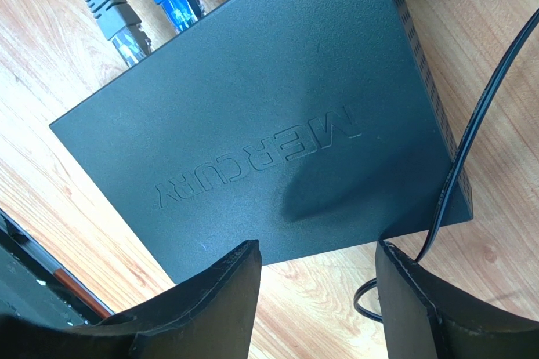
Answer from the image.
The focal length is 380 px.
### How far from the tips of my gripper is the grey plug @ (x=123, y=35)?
110 millimetres

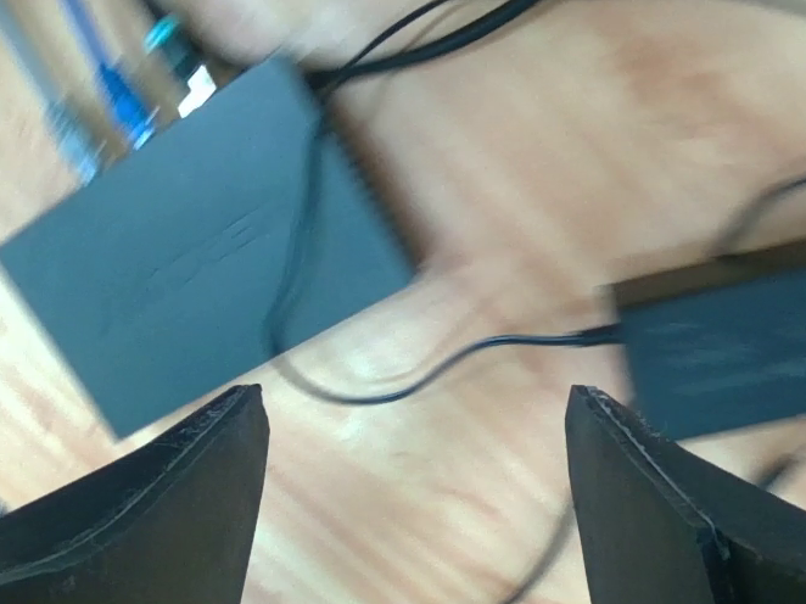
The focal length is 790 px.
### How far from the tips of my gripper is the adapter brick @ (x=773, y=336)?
179 millimetres

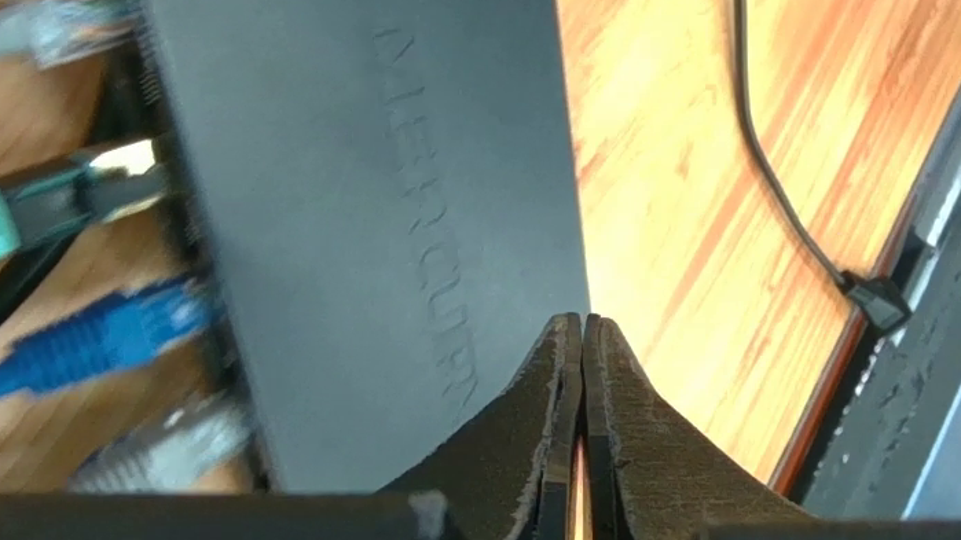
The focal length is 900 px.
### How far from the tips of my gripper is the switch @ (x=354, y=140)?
71 millimetres

